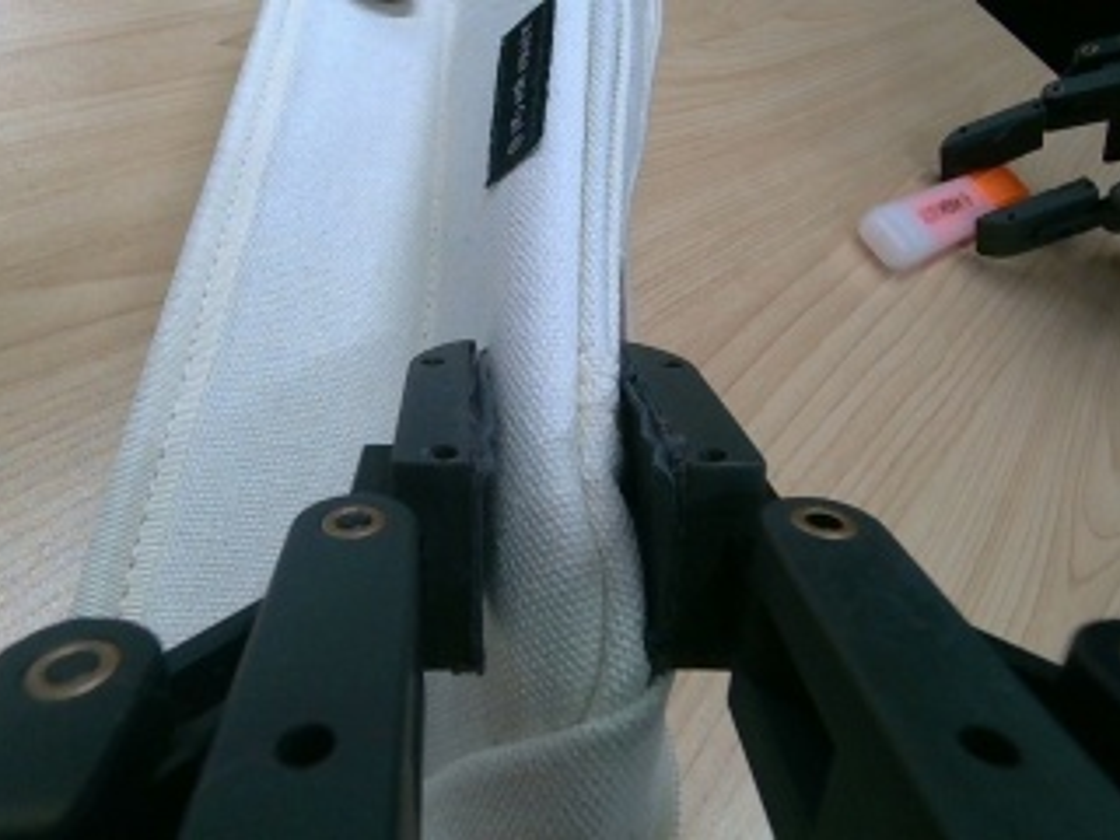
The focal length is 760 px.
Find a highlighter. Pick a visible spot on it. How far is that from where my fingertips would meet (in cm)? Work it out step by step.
Where the fingertips would meet: pixel (565, 434), depth ≈ 11.2 cm
Highlighter: pixel (911, 229), depth ≈ 29.3 cm
Ahead = object depth - fingertip depth = 29.3 - 11.2 = 18.1 cm
Right of the fingertips ≈ 15.1 cm
Down from the fingertips ≈ -7.6 cm
Distance = √(ahead² + right² + down²) = √(18.1² + 15.1² + (-7.6)²) = 24.8 cm
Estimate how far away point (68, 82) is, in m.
0.191
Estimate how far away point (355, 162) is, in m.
0.200
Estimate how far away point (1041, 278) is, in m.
0.333
